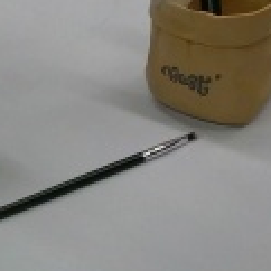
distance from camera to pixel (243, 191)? 25.9 centimeters
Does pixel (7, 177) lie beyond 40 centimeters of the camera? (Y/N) N
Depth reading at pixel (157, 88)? 30.6 centimeters
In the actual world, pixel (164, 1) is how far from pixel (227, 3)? 6.4 centimeters
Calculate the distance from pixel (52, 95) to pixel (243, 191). 15.1 centimeters
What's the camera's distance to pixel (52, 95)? 33.9 centimeters
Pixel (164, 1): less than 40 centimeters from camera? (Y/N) Y
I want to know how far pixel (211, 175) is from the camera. 26.9 centimeters
